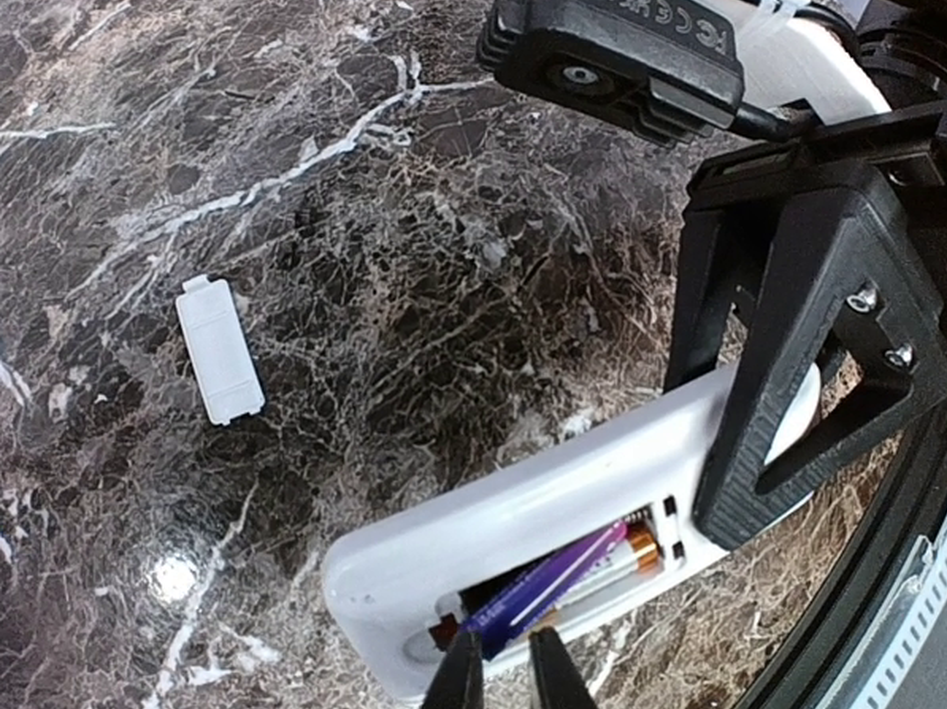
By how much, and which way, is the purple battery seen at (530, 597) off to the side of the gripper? right 0.005 m
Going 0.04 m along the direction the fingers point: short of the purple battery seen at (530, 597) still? nope
